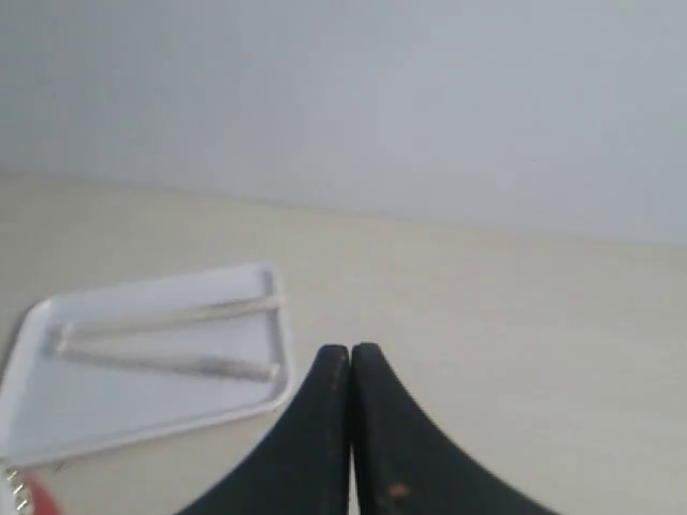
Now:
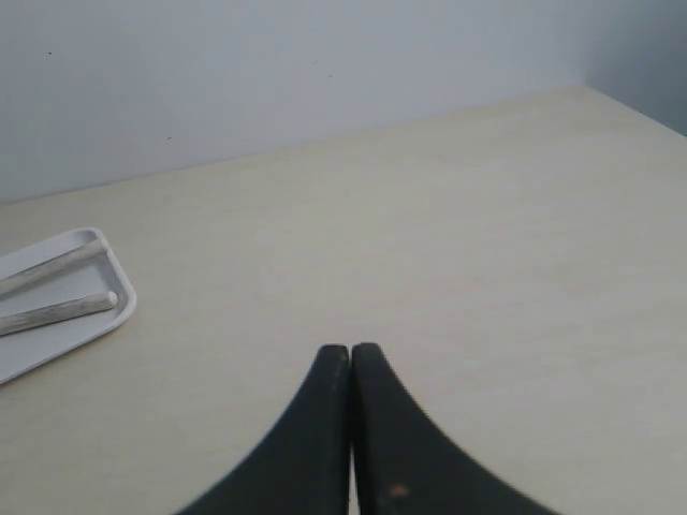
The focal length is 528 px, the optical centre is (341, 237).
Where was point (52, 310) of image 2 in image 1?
[224, 365]
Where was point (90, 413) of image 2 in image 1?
hidden
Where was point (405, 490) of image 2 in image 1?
on the gripper
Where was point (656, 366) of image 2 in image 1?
out of view
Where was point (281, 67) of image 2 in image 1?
[487, 167]
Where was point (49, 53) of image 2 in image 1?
[280, 103]
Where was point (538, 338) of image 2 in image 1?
out of view
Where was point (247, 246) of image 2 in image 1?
[402, 355]
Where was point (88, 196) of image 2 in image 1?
[270, 226]
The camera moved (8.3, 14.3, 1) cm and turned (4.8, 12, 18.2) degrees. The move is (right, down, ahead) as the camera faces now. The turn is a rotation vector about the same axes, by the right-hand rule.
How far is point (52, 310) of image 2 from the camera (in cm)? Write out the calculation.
Match in image 1: (224, 365)
Lens distortion: small
With the camera's turn undone = (224, 365) rotated by (-4.8, -12, -18.2) degrees = (157, 474)
Disparity in y = 474 - 310 = 164 px
Pixels from centre = 474 - 237 = 237 px
Depth = (focal length * move down - pixels from centre * move ahead) / disparity = (528 * 14.3 - 237 * 1) / 164 = (7550.4 - 237) / 164 = 7313.4 / 164 = 44.6 cm
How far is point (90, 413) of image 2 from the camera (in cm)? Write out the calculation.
Match in image 1: hidden, so can't triangulate
Depth: about 36.0 cm
